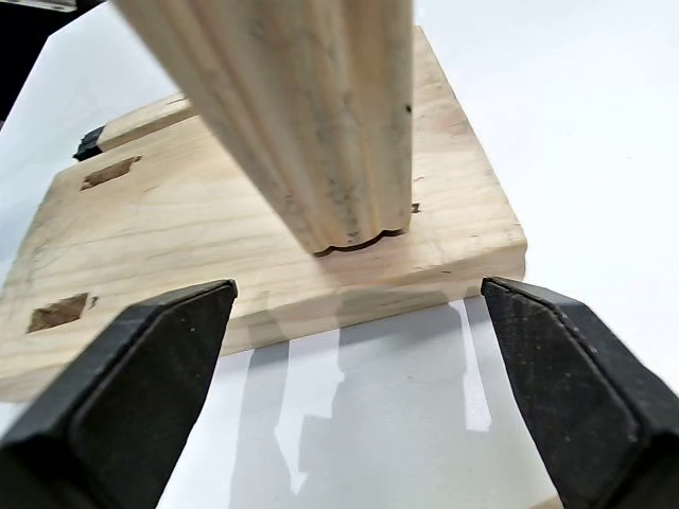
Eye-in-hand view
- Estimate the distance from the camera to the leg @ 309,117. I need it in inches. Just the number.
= 2.6
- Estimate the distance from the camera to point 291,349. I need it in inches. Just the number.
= 5.0
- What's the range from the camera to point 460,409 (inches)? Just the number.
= 4.0
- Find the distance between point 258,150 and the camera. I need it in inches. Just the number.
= 2.8
